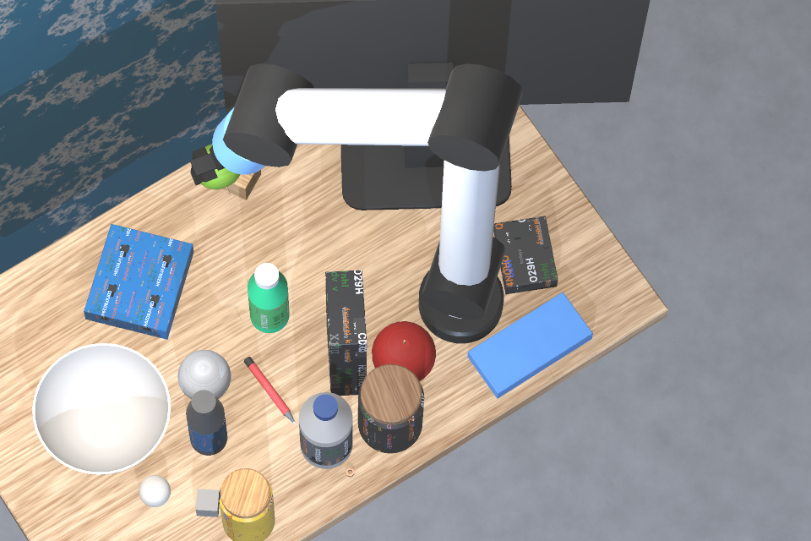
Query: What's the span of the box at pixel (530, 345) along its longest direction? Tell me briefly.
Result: 0.5 ft, roughly.
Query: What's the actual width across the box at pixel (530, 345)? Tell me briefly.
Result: Somewhere near 0.2 ft.
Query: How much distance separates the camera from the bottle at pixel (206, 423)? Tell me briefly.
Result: Around 12.4 ft.
